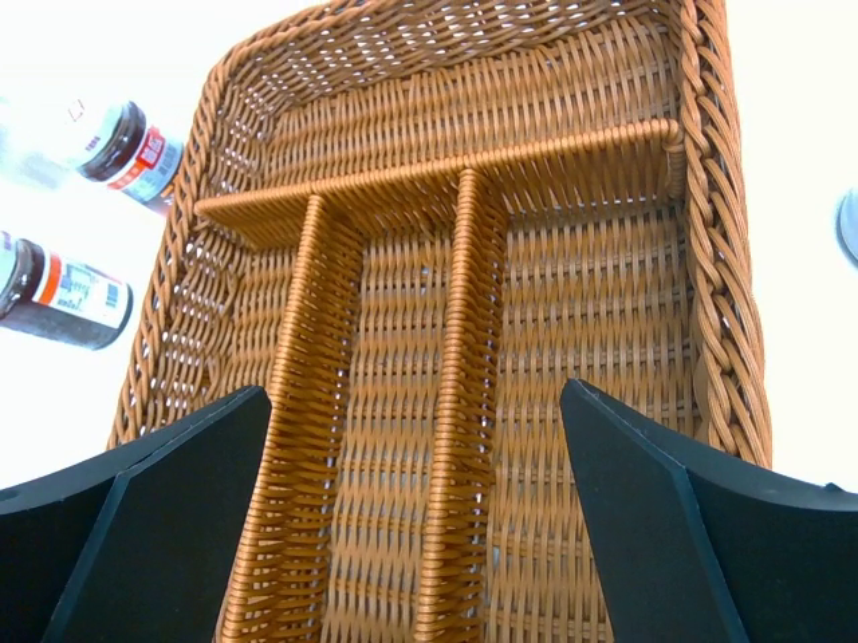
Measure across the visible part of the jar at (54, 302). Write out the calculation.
Physical size ≈ 5.6 cm
Edge pixels: (41, 337), (70, 260)
Size in the image = √((70 - 41)² + (337 - 260)²) = 82 px
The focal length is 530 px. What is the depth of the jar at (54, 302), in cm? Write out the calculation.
Distance = focal length · physical size / size in the image = 530 · 5.6 / 82 = 36.2 cm
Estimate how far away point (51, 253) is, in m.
0.354
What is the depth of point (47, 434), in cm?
39.3
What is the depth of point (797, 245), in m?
0.223
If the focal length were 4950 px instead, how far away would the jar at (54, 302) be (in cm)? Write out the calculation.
Distance = focal length · physical size / size in the image = 4950 · 5.6 / 82 = 338.0 cm
